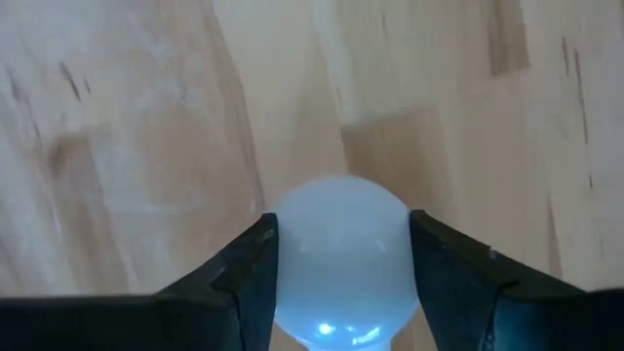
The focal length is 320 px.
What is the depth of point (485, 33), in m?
0.134
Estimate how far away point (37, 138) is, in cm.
13.0
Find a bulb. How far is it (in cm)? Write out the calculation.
Position in the image: (347, 297)
Opposite edges: (279, 263), (412, 262)
Size in the image = sqrt((412 - 279)^2 + (263 - 262)^2) = 133 px
Real size: about 3.9 cm
Distance from the camera = focal length * real size / size in the image = 320 * 3.9 / 133 = 9.4 cm
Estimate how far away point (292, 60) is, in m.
0.132
